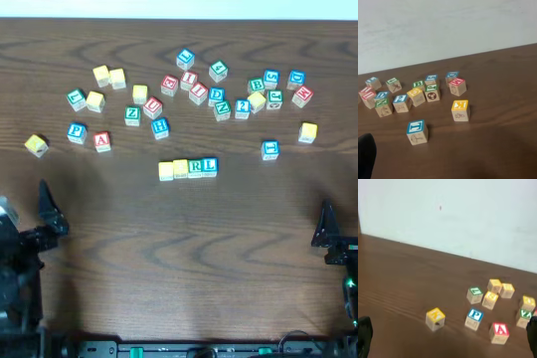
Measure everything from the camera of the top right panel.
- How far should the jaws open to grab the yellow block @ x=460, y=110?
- 0.032 metres
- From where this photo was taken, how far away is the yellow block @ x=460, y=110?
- 0.331 metres
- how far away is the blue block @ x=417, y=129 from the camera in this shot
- 0.305 metres
